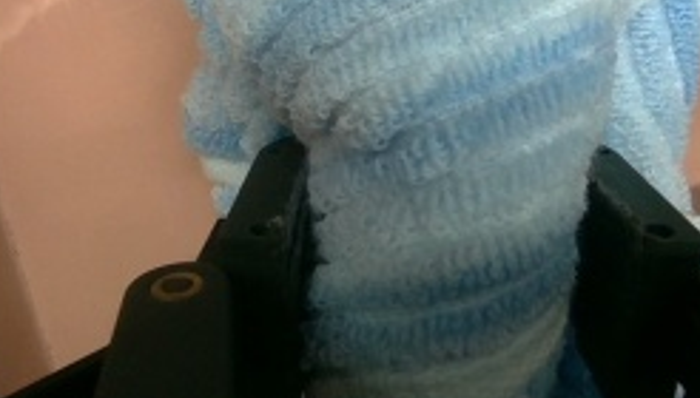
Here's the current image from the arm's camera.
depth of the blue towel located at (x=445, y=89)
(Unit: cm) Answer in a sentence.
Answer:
Judging by eye, the blue towel located at (x=445, y=89) is 6.9cm from the camera.
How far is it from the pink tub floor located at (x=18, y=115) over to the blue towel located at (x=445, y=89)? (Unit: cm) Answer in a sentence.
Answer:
distance from the pink tub floor located at (x=18, y=115) to the blue towel located at (x=445, y=89) is roughly 9.7cm
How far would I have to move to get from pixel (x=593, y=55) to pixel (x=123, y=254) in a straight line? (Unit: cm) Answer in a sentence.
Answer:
From pixel (x=593, y=55) to pixel (x=123, y=254) it is 9.9cm.
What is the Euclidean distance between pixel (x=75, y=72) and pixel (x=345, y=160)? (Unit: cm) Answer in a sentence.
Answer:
The Euclidean distance from pixel (x=75, y=72) to pixel (x=345, y=160) measures 7.6cm.
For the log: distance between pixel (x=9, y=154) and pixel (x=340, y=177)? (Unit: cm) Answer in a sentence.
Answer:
A straight line from pixel (x=9, y=154) to pixel (x=340, y=177) would be 8.5cm long.
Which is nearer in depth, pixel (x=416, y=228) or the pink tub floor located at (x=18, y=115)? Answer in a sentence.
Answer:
Of pixel (x=416, y=228) and the pink tub floor located at (x=18, y=115), the shallower in depth is pixel (x=416, y=228).
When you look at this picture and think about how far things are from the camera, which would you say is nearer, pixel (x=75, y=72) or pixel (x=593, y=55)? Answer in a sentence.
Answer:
Of the two, pixel (x=75, y=72) and pixel (x=593, y=55), the one nearest the camera is pixel (x=593, y=55).
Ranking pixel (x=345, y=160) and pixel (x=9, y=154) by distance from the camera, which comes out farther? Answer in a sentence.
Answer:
Seen from the camera, of pixel (x=345, y=160) and pixel (x=9, y=154) the further one is pixel (x=9, y=154).
